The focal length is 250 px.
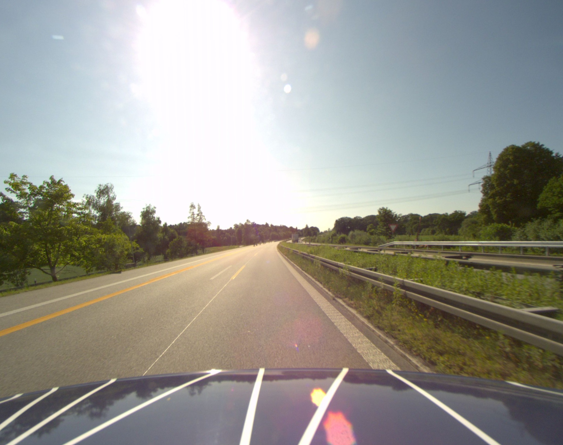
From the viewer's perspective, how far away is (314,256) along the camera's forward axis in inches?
516

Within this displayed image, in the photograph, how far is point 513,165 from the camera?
69.9 meters

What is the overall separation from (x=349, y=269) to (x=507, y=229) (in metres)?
20.3

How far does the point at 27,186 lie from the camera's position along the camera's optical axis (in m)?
13.8

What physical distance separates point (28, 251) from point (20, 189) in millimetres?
3477

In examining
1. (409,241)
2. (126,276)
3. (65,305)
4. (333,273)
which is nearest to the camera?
(65,305)

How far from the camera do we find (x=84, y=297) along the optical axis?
739cm

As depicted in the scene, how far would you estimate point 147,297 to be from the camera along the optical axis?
730cm

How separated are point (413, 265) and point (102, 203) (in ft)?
180

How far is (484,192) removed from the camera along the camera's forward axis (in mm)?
76125

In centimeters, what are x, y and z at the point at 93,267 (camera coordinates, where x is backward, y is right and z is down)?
(-1746, -1437, 338)

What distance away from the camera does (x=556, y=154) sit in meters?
71.3

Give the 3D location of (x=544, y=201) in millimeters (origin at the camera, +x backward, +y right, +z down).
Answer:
(-55629, 53153, -3911)

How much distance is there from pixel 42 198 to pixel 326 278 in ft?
53.0

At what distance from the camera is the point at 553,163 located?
69.0 metres

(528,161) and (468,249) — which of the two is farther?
(528,161)

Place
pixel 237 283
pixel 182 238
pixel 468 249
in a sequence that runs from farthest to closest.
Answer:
pixel 182 238 > pixel 468 249 > pixel 237 283

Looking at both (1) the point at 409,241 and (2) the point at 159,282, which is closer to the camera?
(2) the point at 159,282

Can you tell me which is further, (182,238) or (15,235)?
(182,238)

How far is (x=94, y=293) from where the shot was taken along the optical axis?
26.1ft

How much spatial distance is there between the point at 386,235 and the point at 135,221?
5069cm

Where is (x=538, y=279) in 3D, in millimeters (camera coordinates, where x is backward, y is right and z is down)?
(-3990, 3838, 875)

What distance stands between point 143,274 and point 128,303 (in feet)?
23.1
